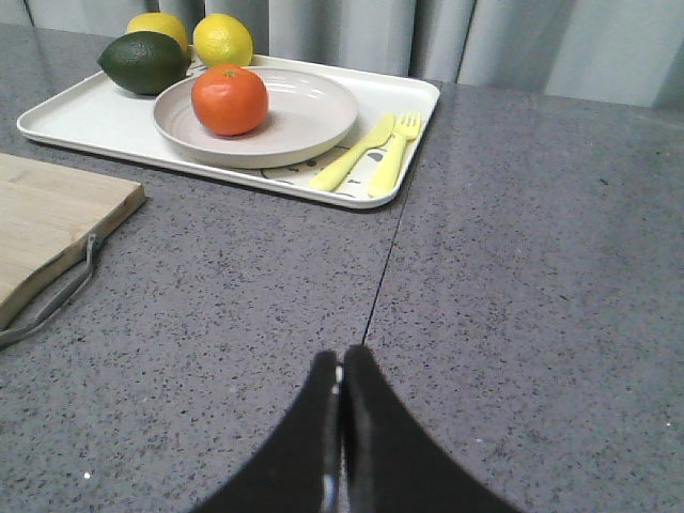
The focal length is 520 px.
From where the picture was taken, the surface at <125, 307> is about 342 mm away.
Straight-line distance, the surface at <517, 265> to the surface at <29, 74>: 591 mm.
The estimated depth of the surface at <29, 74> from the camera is 626 mm.
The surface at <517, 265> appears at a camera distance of 390 mm.
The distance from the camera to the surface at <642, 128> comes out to 574 mm.
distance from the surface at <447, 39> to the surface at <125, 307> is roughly 488 mm
